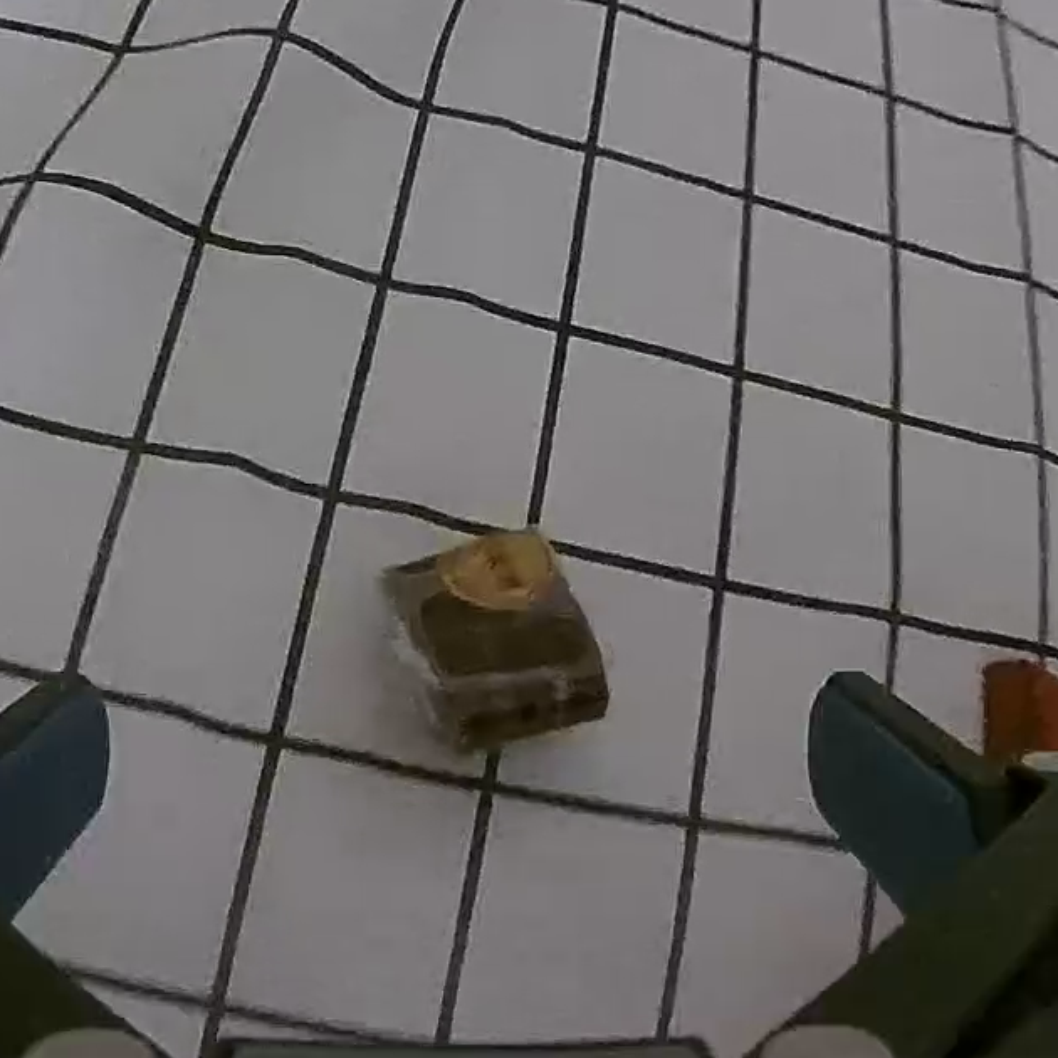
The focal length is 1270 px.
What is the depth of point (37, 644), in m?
0.21
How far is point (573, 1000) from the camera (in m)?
0.20
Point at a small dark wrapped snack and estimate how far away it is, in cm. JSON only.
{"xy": [494, 642], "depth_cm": 19.8}
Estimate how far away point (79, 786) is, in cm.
12.5
